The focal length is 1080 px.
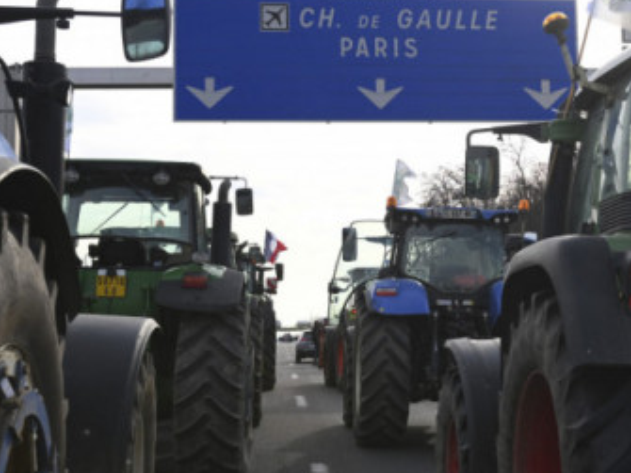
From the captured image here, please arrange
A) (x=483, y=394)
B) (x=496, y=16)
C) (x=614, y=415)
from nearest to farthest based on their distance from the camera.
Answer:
(x=614, y=415)
(x=483, y=394)
(x=496, y=16)

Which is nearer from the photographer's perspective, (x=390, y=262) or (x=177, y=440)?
(x=177, y=440)

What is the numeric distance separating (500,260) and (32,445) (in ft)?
32.9

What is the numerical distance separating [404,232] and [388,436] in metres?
2.69

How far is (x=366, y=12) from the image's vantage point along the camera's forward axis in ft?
52.6

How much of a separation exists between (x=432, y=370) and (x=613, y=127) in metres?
6.65

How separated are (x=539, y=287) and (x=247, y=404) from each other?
4.45 metres

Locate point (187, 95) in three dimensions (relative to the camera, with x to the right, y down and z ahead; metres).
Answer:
(-1.89, -2.08, 16.12)

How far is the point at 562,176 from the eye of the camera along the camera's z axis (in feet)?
18.1

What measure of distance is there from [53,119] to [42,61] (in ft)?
0.70

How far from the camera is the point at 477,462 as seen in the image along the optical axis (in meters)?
5.09

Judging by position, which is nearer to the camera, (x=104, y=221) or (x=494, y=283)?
(x=104, y=221)

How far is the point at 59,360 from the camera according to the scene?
2.70m

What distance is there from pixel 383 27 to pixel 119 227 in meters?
8.23

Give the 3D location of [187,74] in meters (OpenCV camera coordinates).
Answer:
(-1.89, -2.39, 16.12)

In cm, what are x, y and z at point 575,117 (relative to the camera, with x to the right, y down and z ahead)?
(127, -58, 528)

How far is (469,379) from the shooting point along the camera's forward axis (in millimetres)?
5401

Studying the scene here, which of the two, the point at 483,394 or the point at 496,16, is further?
the point at 496,16

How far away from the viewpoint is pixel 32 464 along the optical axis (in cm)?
248

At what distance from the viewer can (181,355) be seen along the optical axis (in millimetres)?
7572

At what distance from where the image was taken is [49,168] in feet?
12.5

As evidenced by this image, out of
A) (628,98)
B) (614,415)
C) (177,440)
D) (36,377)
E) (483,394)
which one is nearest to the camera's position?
(36,377)

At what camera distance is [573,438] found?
3.43 m
